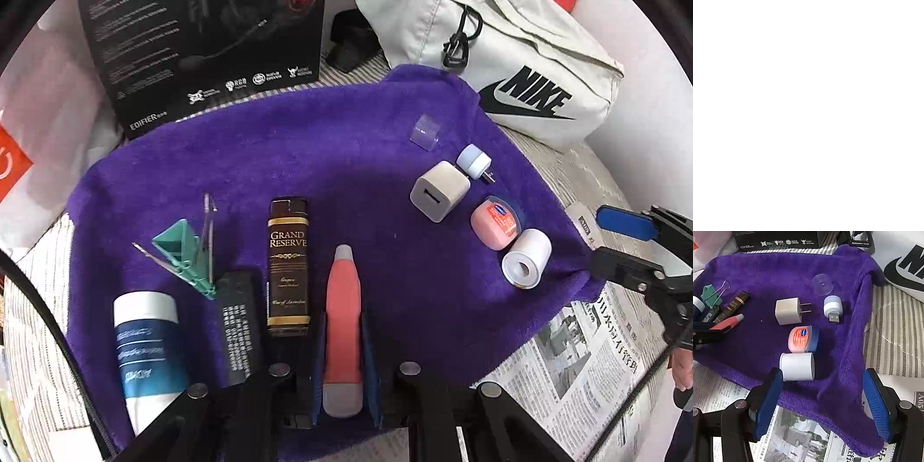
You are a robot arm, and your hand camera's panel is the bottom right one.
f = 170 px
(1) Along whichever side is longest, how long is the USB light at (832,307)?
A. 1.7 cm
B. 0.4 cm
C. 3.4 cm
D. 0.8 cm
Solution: C
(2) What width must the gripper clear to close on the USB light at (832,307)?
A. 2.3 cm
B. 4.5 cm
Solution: A
